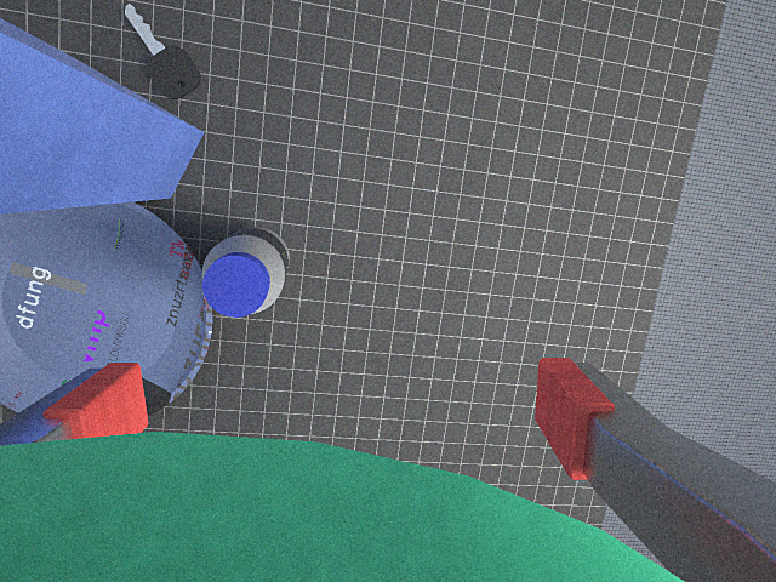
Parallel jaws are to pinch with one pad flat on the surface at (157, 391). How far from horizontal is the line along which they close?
57 degrees
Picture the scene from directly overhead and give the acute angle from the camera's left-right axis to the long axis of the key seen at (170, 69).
58 degrees
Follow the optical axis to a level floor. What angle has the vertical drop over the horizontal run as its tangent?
75 degrees
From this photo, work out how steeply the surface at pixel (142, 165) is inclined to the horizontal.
90 degrees
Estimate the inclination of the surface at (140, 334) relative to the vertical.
90 degrees
